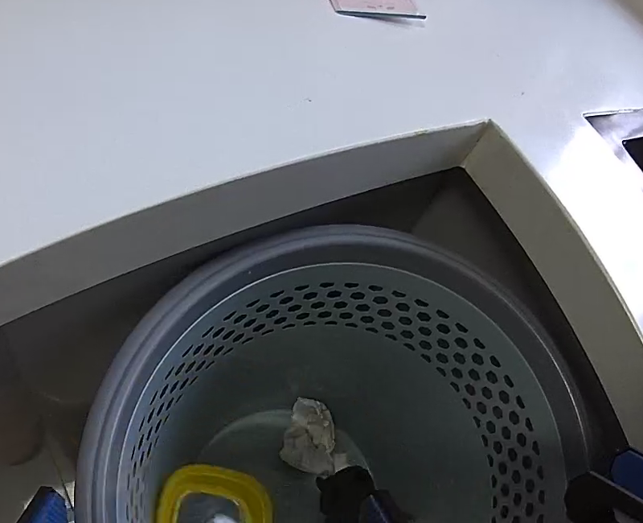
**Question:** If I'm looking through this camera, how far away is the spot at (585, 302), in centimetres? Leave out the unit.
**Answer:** 21.7

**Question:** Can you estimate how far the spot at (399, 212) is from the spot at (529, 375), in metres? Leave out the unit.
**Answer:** 0.121

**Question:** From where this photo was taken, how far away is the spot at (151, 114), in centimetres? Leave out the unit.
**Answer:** 17.8

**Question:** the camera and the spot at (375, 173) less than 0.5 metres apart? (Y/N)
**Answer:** Y

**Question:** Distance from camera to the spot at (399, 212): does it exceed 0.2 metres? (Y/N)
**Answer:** Y

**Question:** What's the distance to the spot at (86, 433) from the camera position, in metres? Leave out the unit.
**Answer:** 0.174

